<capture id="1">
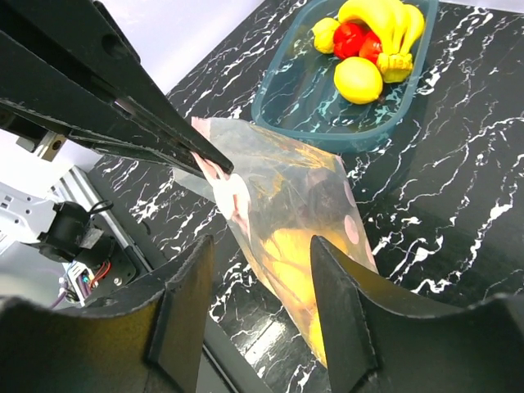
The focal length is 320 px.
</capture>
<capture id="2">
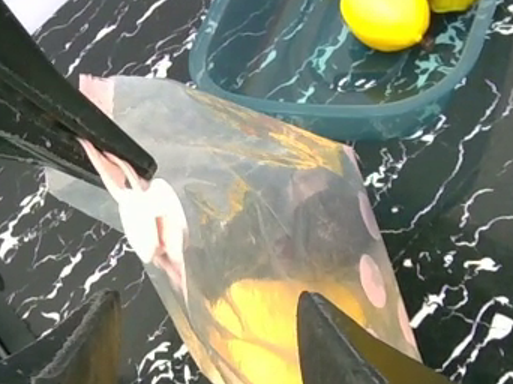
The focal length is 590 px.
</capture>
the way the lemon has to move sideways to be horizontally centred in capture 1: left.
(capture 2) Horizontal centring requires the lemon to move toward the left.
